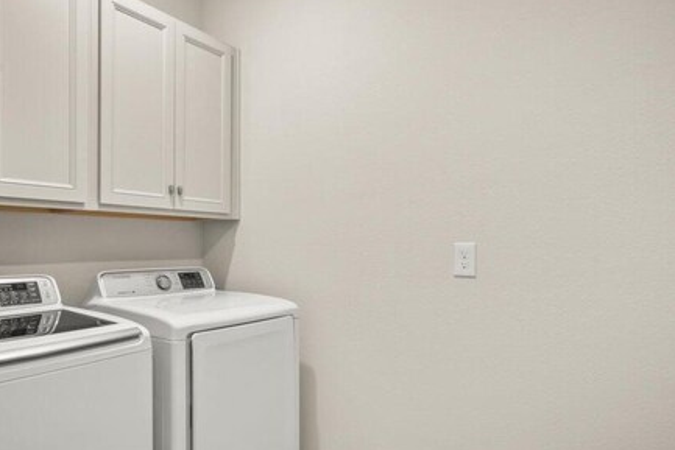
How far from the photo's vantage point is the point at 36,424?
109 cm

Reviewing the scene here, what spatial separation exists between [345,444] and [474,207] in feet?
3.75

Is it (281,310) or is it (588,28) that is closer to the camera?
(588,28)

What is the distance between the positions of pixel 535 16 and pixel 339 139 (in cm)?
82

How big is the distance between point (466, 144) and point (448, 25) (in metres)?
0.45

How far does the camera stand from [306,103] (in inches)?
83.7

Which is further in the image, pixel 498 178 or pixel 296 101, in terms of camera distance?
pixel 296 101

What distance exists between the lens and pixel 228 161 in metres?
2.29

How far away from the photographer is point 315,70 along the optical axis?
211 centimetres

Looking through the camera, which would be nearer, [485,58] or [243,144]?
[485,58]

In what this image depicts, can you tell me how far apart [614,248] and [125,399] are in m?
1.53

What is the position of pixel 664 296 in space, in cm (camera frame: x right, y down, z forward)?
(92, 21, 141)

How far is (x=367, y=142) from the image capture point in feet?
6.42

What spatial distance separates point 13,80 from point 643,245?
202 centimetres

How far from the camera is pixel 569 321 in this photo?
5.06 feet

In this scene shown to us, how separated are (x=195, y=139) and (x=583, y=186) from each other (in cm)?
155

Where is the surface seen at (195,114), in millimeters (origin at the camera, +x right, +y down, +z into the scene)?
(-655, -506, 2099)

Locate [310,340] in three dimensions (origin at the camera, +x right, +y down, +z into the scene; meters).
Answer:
(-0.13, 0.53, 2.09)

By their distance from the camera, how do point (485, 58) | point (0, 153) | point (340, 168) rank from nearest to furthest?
point (0, 153)
point (485, 58)
point (340, 168)

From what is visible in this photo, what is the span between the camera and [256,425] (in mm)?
1705

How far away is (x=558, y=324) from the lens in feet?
5.12

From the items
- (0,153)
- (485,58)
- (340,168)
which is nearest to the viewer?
(0,153)

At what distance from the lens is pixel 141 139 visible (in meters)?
1.85
